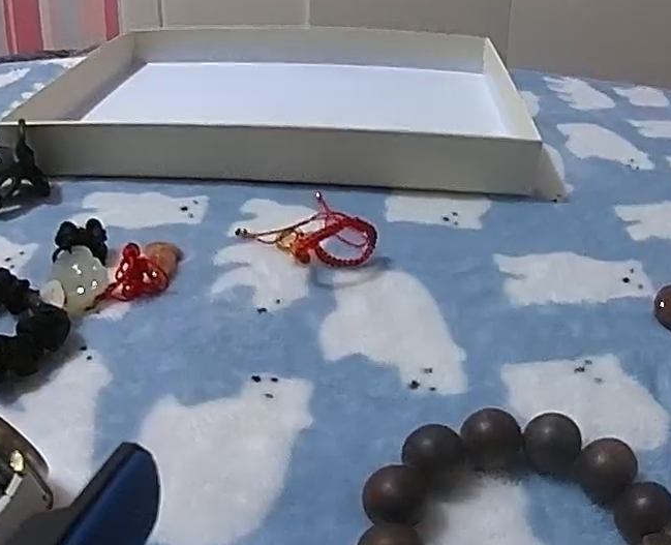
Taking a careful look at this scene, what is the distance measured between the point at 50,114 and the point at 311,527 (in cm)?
36.5

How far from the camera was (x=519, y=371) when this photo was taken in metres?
0.228

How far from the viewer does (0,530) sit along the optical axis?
0.148m

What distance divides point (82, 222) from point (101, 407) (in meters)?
0.141

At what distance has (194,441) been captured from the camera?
20.0 cm

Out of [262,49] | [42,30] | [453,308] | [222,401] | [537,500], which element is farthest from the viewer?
[42,30]

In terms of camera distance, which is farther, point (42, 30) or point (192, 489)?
point (42, 30)

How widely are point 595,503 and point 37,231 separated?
0.289 metres

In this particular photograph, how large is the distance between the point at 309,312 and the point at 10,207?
0.669 ft

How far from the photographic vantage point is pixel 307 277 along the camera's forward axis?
28.1 cm

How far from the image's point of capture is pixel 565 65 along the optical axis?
3.920ft

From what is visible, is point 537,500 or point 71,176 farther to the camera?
point 71,176

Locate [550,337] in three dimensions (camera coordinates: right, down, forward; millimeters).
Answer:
(86, 27, 245)

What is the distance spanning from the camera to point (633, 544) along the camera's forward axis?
160mm

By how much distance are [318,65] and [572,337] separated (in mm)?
384

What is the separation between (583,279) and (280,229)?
5.86 inches

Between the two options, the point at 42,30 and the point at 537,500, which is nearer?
the point at 537,500

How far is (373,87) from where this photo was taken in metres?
0.494

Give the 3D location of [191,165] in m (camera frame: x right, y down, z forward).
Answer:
(-0.082, -0.060, 0.352)

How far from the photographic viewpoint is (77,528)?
0.273ft

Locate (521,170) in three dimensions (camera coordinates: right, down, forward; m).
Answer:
(0.102, -0.057, 0.337)

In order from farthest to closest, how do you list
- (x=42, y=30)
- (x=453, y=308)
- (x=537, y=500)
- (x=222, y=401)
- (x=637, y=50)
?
(x=42, y=30)
(x=637, y=50)
(x=453, y=308)
(x=222, y=401)
(x=537, y=500)

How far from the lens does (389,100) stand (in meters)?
0.471
